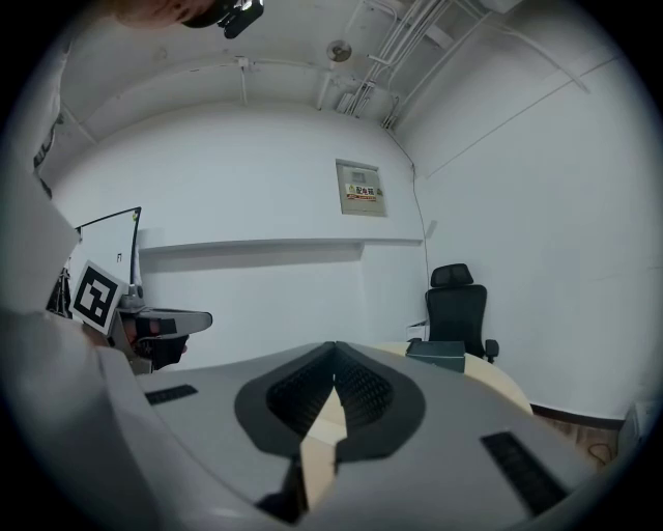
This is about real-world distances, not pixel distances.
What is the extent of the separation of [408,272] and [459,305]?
517 mm

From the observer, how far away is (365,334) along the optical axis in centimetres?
125.7

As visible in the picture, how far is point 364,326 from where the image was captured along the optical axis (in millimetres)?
1265

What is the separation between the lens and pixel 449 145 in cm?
101.5

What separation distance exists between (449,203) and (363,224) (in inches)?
32.36

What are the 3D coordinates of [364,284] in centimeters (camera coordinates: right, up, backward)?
(25.2, -15.2, -129.1)

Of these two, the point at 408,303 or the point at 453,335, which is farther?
the point at 408,303

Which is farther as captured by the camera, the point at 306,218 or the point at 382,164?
the point at 382,164

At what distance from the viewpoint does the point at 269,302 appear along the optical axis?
107.8 cm

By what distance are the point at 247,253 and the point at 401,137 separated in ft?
7.021

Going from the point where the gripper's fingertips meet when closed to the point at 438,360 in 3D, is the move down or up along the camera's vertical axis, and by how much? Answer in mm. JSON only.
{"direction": "down", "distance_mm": 314}

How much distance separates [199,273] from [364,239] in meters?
1.287

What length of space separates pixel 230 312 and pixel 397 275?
136.1 cm

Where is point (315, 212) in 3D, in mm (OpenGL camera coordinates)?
(-136, 399, -1106)

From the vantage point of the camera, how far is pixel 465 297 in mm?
1007

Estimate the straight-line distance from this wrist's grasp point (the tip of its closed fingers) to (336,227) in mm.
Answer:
1085

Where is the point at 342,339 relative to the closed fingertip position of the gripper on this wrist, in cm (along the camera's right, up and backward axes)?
(7.4, -53.8, -108.9)

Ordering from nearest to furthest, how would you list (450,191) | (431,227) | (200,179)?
1. (200,179)
2. (450,191)
3. (431,227)

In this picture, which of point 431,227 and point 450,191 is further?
point 431,227

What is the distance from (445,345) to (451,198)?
123.0cm

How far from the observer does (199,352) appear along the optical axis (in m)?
0.865

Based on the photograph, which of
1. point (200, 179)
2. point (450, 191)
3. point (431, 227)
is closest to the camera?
point (200, 179)

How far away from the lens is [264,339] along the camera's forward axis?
3.377ft

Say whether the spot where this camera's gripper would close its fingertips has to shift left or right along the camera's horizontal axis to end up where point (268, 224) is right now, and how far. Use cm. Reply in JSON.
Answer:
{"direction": "left", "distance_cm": 43.5}

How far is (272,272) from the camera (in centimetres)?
111.3

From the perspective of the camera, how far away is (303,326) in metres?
1.124

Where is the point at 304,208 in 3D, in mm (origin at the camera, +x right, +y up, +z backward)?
(-217, 417, -1082)
